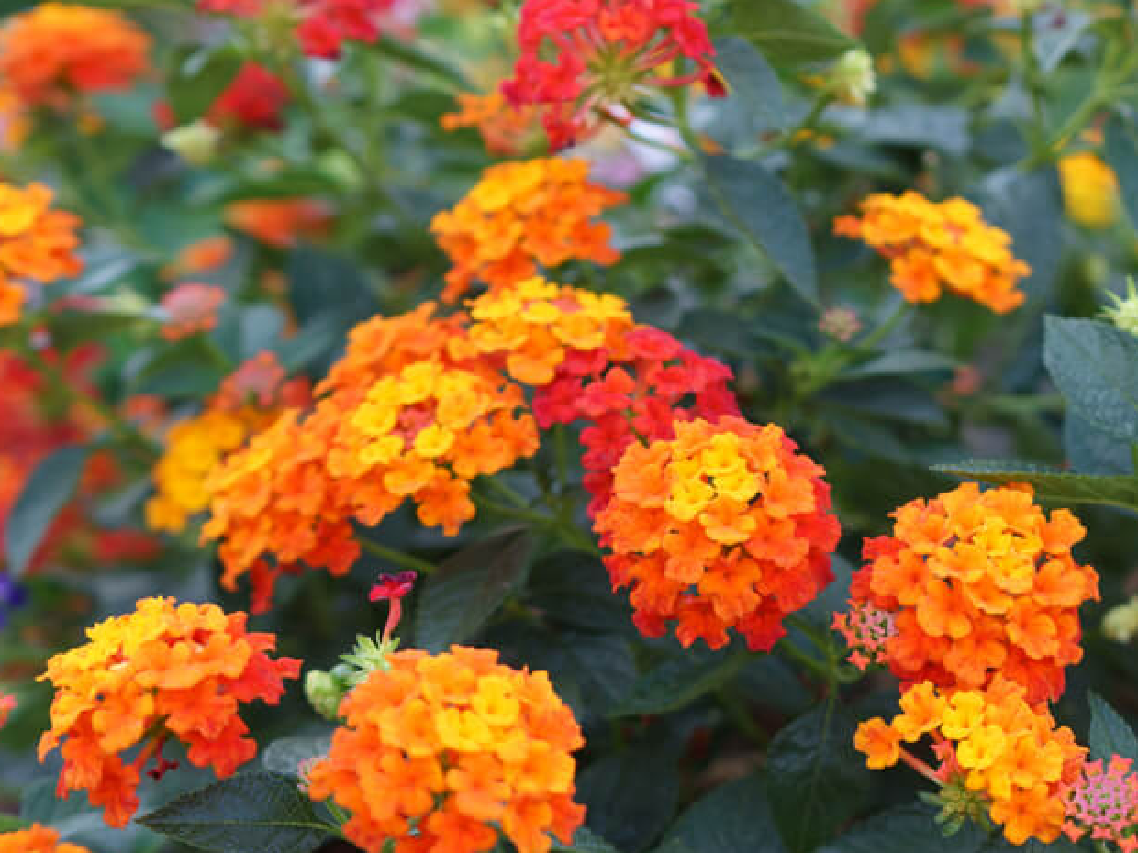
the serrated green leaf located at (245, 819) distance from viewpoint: 26.5 cm
